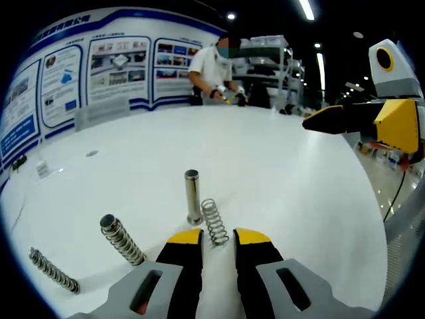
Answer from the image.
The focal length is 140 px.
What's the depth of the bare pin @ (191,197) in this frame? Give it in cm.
~11.7 cm
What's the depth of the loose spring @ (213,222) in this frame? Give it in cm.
~13.2 cm
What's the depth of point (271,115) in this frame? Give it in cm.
~93.2 cm
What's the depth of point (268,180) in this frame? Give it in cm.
~20.9 cm
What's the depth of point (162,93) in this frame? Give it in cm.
~194.7 cm
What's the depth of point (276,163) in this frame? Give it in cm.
~26.0 cm
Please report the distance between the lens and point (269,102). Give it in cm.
~200.3 cm
